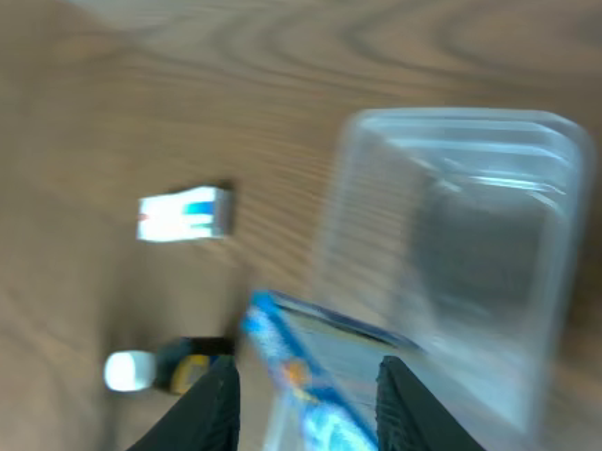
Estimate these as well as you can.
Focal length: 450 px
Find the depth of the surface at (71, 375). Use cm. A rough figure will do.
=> 61 cm or so.
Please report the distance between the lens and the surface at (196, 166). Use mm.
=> Maybe 524 mm.
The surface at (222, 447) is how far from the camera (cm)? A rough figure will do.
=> 8 cm from the camera.
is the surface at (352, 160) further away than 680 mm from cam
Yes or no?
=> no
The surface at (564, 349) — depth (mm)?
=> Maybe 274 mm.
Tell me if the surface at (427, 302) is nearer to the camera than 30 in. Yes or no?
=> yes
